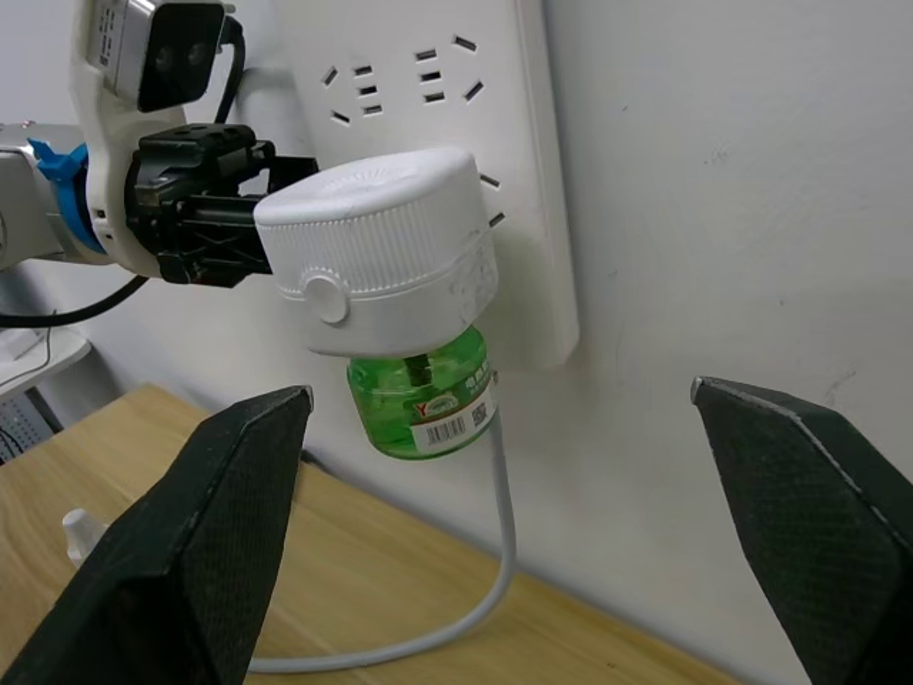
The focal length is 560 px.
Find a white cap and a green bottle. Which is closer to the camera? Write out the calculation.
White cap: pixel (378, 241), depth ≈ 13.4 cm
Green bottle: pixel (425, 406), depth ≈ 16.5 cm
Depths: 13.4 < 16.5
Closer to the camera: white cap
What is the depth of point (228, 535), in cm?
6.7
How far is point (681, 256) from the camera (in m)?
0.197
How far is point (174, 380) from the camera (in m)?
0.673
